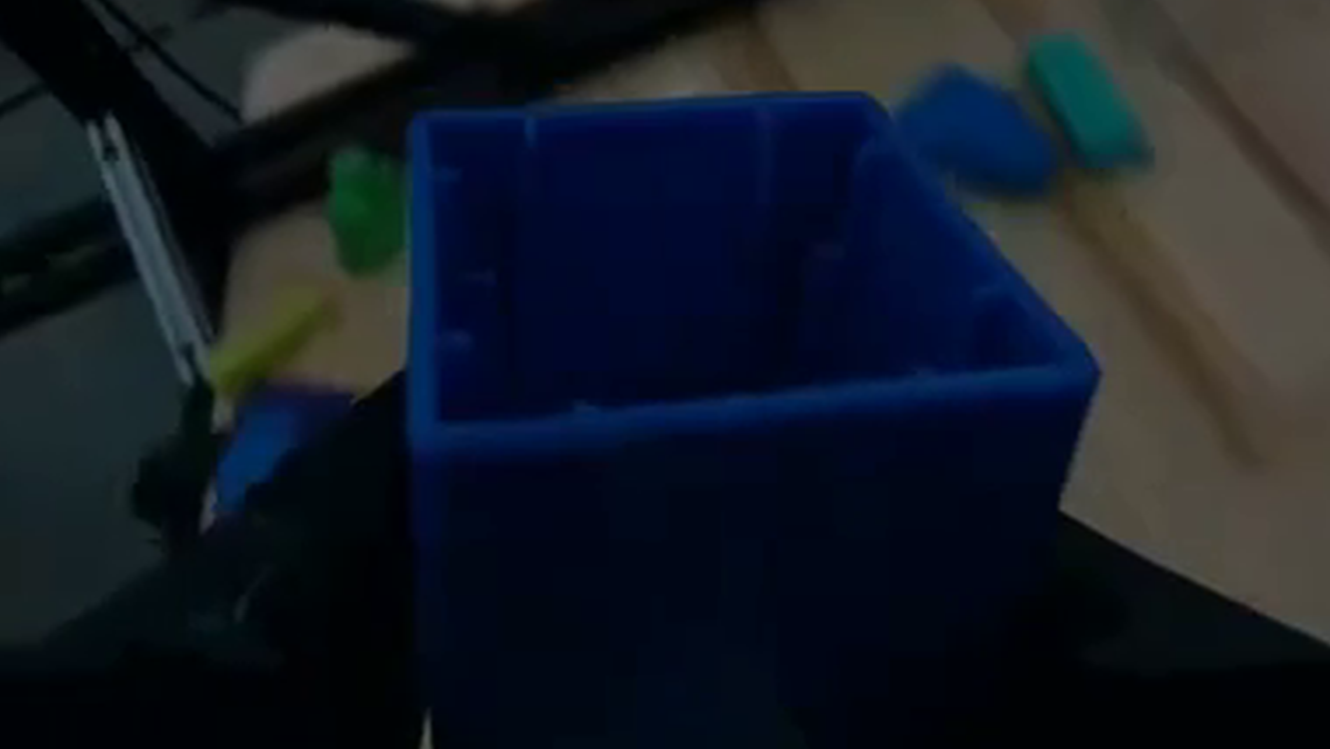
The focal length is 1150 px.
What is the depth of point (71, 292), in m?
0.718
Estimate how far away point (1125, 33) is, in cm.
49.4
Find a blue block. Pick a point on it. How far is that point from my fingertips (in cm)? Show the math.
Where the fingertips would meet: at (617, 416), depth ≈ 10.9 cm
Blue block: at (726, 253), depth ≈ 8.4 cm
Forward = object depth - fingertip depth = 8.4 - 10.9 = -2.5 cm
Right of the fingertips ≈ 0.6 cm
Down from the fingertips ≈ -1.6 cm
Straight-line distance = sqrt(forward^2 + right^2 + down^2) = sqrt((-2.5)^2 + 0.6^2 + (-1.6)^2) = 3.0 cm
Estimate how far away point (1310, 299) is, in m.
0.384
